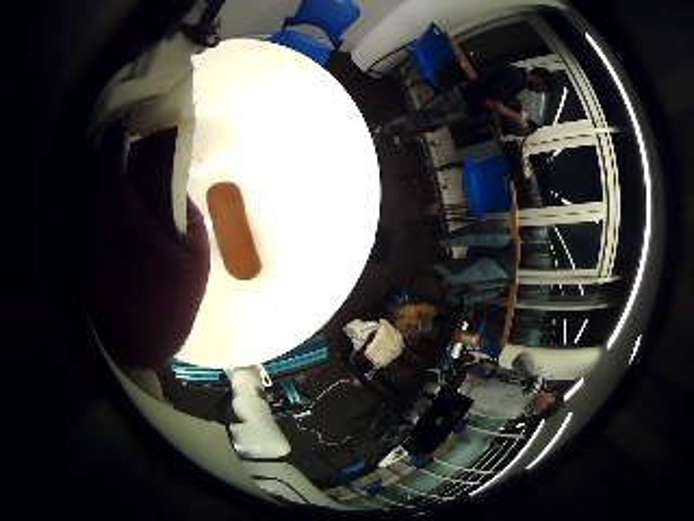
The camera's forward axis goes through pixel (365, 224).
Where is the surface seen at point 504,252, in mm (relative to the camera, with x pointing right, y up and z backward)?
(1086, -263, -1031)

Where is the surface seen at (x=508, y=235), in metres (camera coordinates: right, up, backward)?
(1.076, -0.120, -0.985)

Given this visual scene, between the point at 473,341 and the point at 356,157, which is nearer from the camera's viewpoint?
the point at 356,157

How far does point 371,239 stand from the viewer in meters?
0.566

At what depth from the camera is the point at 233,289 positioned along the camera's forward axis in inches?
11.90

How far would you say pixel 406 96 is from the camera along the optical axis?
6.849 ft

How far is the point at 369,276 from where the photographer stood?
1.461 metres

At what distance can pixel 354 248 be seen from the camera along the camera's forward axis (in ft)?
1.705

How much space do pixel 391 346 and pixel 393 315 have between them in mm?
283

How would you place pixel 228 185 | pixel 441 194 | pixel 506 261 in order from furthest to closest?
pixel 441 194 → pixel 506 261 → pixel 228 185

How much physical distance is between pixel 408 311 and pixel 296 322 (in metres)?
0.982

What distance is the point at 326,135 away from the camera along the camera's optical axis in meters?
0.485

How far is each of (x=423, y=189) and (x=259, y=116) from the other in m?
2.097

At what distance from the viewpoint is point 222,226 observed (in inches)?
10.01

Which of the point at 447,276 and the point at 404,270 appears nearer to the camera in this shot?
the point at 447,276

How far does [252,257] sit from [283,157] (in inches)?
10.88

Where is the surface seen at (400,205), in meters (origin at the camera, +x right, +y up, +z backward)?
(0.367, 0.167, -1.816)

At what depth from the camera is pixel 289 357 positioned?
0.404 m

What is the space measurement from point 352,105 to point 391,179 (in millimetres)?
1277

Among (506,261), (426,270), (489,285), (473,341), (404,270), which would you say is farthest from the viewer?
(426,270)

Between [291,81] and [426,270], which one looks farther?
[426,270]

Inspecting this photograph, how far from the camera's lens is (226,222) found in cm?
25.9

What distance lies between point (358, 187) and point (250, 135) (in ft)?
1.219
